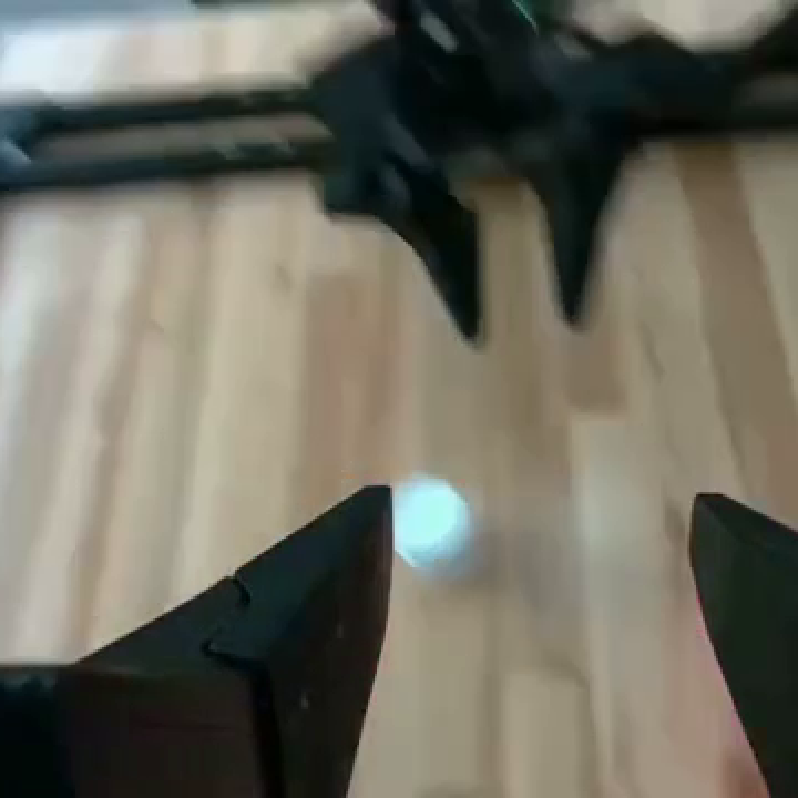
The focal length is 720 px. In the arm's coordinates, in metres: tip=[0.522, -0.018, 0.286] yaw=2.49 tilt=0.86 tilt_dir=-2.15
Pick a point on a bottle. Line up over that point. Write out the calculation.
Bottle: pixel (428, 526)
Going straight down, the gripper lands at: (561, 720)
Offset right in the image ≈ -0.056 m
Offset up in the image ≈ 0.075 m
Image right, in the arm's axes = (cos(yaw), sin(yaw)) = (cos(2.49), sin(2.49)) = (-0.795, 0.606)
Image up, in the arm's axes = (-sin(yaw), cos(yaw)) = (-0.606, -0.795)
Move = offset right × image right + offset up × image up = -0.056 × (-0.795, 0.606) + 0.075 × (-0.606, -0.795) = (-0.001, -0.094) m
New position = tip + move = (0.522, -0.018) + (-0.001, -0.094) = (0.521, -0.112) m
Distance to move = √((-0.001)² + (-0.094)²) = 0.094 m
Lined up before the move (within 0.02 m)? 0.094 ≥ 0.02, so no
